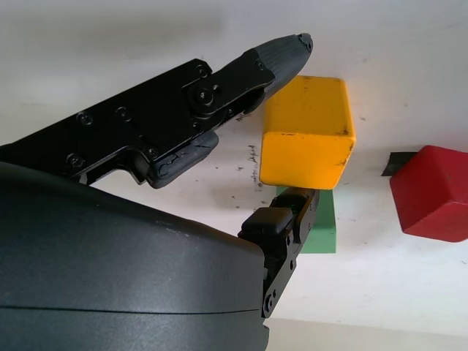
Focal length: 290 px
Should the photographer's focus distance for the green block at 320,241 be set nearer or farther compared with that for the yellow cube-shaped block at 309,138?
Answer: farther
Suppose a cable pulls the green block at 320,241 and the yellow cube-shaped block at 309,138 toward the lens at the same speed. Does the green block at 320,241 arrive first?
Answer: no
